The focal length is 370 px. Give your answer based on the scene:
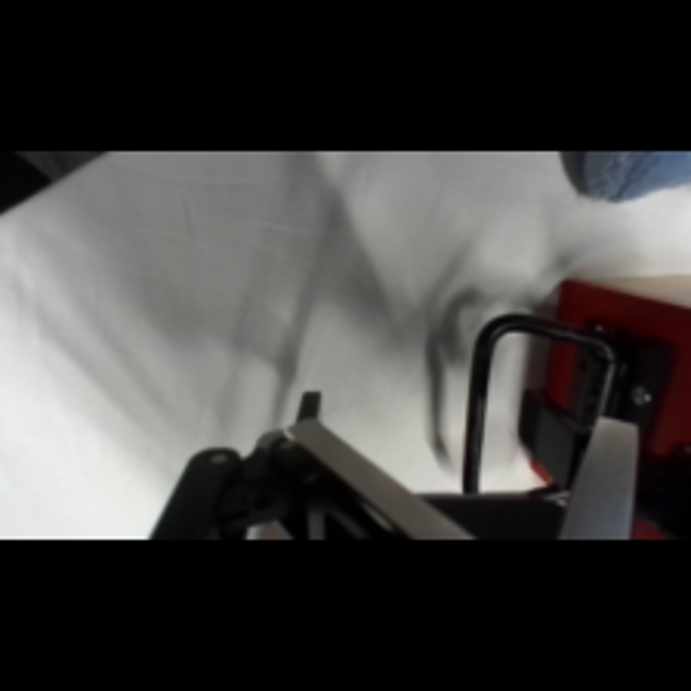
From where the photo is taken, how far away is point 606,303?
17.0cm

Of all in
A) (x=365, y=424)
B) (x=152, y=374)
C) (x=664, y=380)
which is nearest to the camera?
(x=664, y=380)

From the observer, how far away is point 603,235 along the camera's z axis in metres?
0.192

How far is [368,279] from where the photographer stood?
7.14 inches

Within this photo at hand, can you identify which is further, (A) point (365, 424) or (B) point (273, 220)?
(A) point (365, 424)

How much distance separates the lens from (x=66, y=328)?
0.168m

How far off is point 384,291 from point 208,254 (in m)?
0.083

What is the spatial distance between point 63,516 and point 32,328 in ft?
0.343

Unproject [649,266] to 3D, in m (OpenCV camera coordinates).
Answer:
(0.164, -0.045, 0.202)

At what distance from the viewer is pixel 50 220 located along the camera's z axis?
154mm

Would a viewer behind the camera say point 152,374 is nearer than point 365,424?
Yes

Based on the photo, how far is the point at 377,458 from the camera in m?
0.215

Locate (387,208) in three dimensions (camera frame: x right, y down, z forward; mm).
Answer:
(19, -66, 172)

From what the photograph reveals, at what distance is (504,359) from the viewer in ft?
0.677

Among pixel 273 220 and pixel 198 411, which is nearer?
pixel 273 220

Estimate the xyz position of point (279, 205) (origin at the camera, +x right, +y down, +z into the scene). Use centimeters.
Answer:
(-3.0, -6.4, 16.5)

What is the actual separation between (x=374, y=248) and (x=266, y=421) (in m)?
0.105

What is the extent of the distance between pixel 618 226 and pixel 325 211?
0.151 m

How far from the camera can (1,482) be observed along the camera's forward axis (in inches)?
7.38

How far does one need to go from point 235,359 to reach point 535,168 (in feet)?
0.558

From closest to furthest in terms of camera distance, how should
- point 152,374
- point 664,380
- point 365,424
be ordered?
point 664,380 → point 152,374 → point 365,424

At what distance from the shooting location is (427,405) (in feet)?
0.686

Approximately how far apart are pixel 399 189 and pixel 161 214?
104 millimetres
